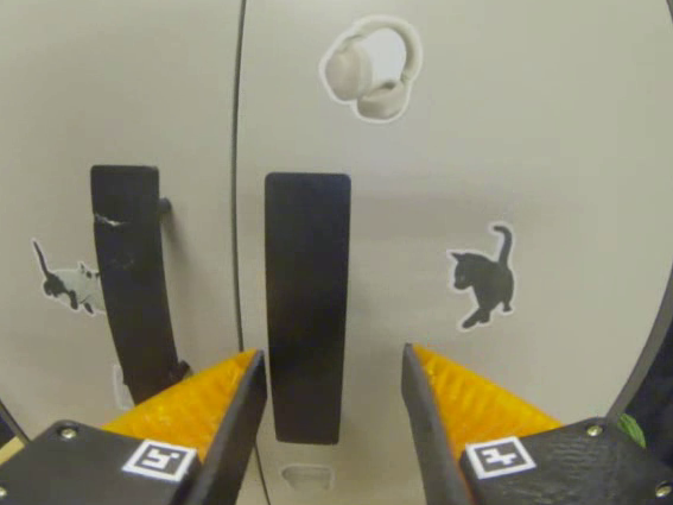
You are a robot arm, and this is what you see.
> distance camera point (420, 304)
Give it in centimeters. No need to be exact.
around 17 centimeters
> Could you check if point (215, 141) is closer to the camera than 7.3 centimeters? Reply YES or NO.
NO
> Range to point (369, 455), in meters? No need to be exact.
around 0.21 meters
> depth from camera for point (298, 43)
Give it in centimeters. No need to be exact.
around 13 centimeters
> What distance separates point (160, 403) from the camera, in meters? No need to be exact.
around 0.11 meters
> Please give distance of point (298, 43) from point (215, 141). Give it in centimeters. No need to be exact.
around 6 centimeters
